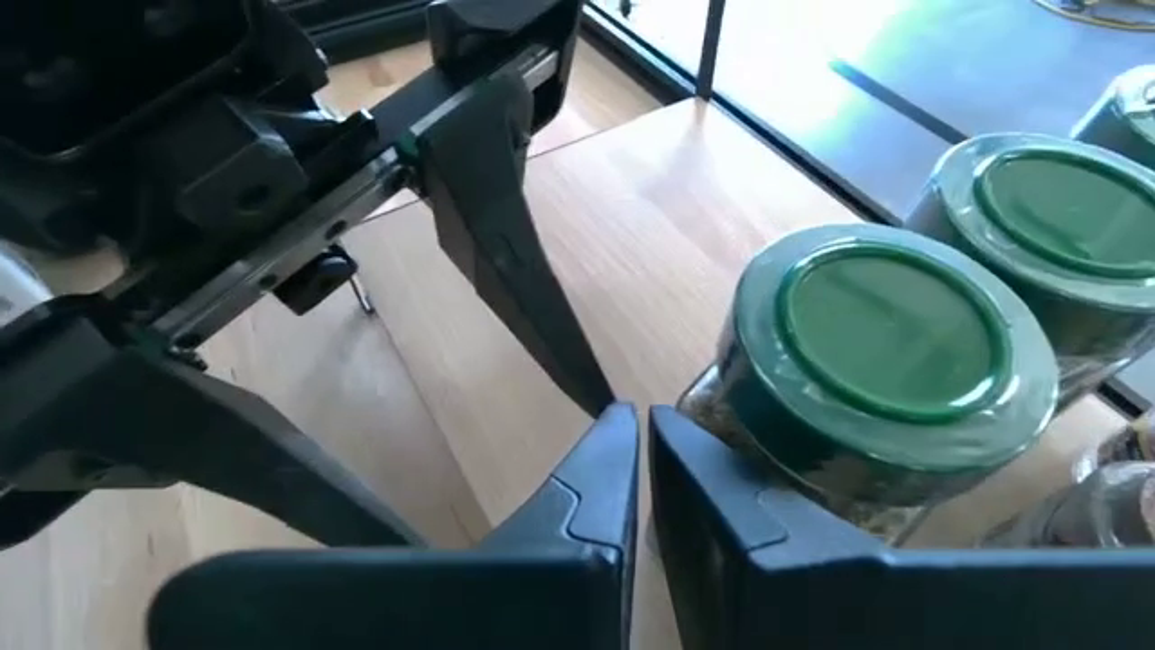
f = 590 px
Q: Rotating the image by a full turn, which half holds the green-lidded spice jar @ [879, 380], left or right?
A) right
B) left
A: A) right
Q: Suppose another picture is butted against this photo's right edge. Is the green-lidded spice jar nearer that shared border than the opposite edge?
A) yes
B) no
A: A) yes
